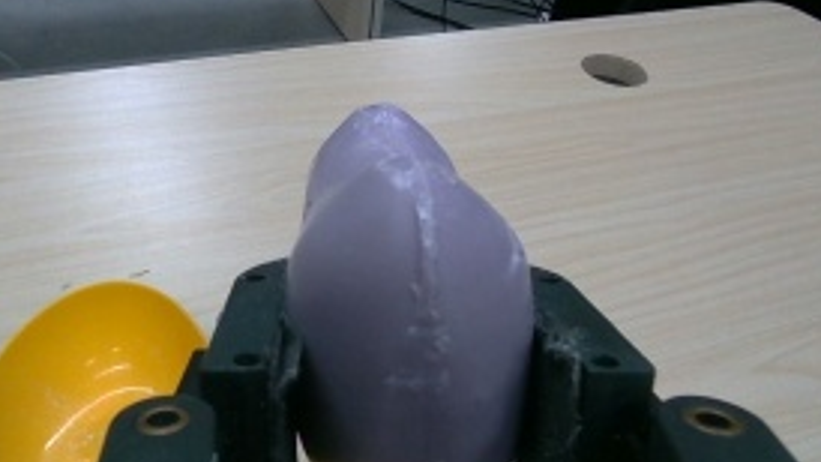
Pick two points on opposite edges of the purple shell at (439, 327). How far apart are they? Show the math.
Real size: about 3.0 cm
Edges: (298, 327), (531, 327)
Size in the image = 531 - 298 = 233 px
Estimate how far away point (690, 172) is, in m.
0.406
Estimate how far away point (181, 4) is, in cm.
241.5
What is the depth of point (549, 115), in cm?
44.5
